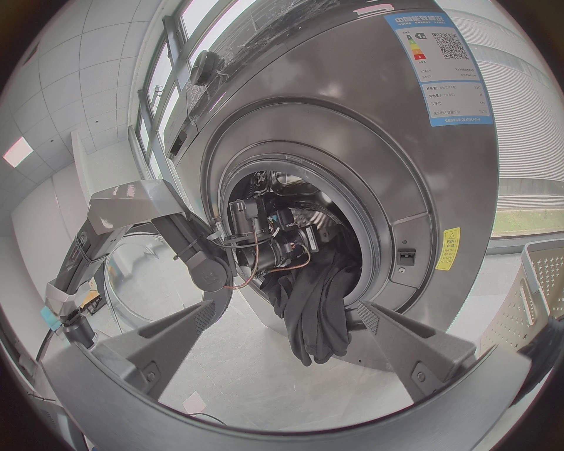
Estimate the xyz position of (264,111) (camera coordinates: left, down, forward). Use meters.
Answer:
(0.023, -0.140, 0.160)

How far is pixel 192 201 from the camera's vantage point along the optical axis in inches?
15.71

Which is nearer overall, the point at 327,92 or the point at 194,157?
the point at 327,92

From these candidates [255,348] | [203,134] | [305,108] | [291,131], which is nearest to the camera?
[305,108]

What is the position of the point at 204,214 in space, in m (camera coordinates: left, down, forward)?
(0.218, -0.029, 0.397)

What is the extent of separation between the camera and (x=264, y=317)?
54.1 cm

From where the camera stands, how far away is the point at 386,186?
0.135 m

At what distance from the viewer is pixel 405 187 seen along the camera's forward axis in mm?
122

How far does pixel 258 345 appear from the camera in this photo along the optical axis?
1.787 ft

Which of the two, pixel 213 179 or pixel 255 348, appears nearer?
pixel 213 179

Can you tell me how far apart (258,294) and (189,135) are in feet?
1.508

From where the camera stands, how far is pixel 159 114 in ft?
4.637

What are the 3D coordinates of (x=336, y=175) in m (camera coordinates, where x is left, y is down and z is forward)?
(-0.061, -0.057, 0.163)

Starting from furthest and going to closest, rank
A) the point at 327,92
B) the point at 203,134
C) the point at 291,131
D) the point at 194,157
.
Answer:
1. the point at 194,157
2. the point at 203,134
3. the point at 291,131
4. the point at 327,92

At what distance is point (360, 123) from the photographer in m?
0.117

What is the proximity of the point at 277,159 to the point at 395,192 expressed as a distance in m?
0.145

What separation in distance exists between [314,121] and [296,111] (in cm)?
2.4

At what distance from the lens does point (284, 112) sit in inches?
5.87

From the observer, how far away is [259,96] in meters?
0.149

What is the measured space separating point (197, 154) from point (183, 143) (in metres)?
0.061

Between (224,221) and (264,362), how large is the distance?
565 millimetres

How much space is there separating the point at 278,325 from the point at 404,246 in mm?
528

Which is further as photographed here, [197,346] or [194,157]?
[197,346]
